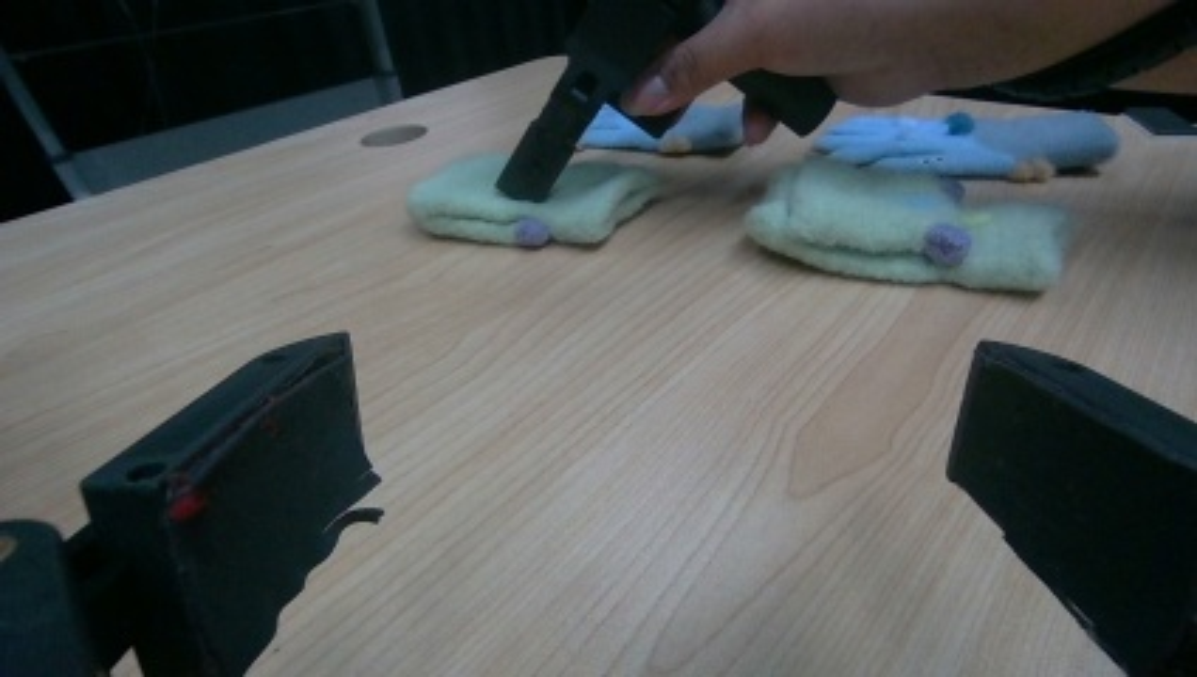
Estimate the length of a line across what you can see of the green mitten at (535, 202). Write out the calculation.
Actual size ≈ 11.2 cm
Edges: (407, 195), (639, 208)
Apparent size = √((639 − 407)² + (208 − 195)²) = 232 px
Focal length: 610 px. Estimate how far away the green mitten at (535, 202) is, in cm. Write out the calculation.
Distance = focal length × actual size ÷ apparent size = 610 × 11.2 ÷ 232 = 29.4 cm
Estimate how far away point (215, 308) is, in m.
0.263
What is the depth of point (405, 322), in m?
0.240
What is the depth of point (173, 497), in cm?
5.7
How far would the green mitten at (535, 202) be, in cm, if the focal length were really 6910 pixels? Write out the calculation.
Distance = focal length × actual size ÷ apparent size = 6910 × 11.2 ÷ 232 = 333.6 cm
